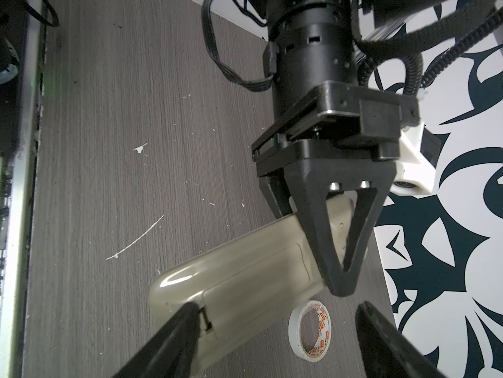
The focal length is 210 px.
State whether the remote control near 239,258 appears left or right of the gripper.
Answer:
Left.
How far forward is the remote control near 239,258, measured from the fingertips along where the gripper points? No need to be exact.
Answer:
2 cm.
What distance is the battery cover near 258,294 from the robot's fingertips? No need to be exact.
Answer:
2 cm.
